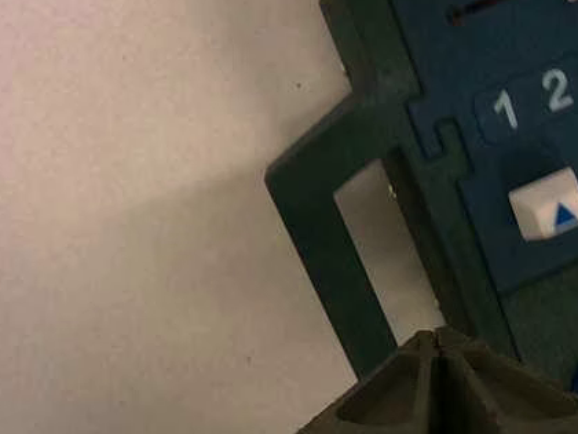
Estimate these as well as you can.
Where along the depth axis is point <156, 39>, counting from the camera?
A: 107.4 cm
B: 38.9 cm
C: 64.6 cm
D: 23.4 cm
D: 23.4 cm
Where along the depth axis is point <574, 307>, counting from the camera?
A: 16.8 cm
B: 10.9 cm
A: 16.8 cm
Where along the depth axis is point <504, 387>, counting from the camera?
A: 4.8 cm
B: 9.7 cm
C: 39.9 cm
D: 19.7 cm
B: 9.7 cm
